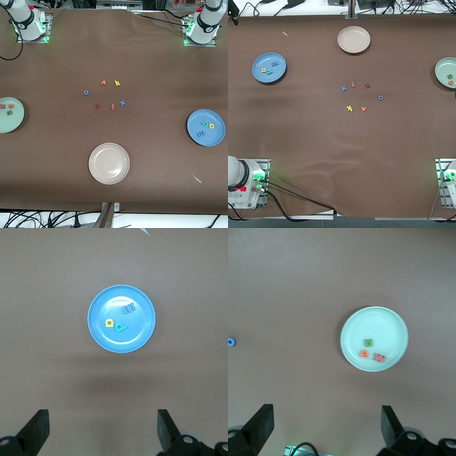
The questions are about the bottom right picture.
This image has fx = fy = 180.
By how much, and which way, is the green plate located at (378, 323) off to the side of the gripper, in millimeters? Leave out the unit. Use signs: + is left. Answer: -124
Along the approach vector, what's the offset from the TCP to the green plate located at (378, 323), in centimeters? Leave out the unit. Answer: 39.1
